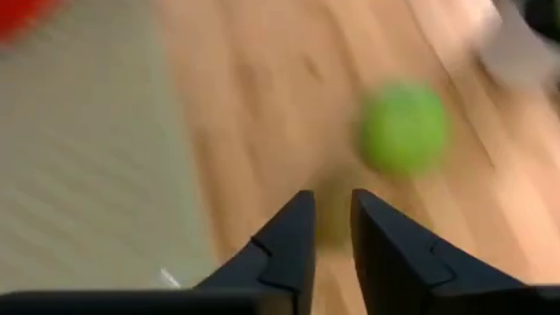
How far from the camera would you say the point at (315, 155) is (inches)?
14.4 in

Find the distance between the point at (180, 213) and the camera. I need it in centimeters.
33.6 cm

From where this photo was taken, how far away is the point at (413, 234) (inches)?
3.0 in

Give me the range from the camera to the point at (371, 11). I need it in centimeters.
43.7 cm

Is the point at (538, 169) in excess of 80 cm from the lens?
Nope

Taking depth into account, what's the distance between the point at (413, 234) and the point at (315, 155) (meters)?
0.290 m

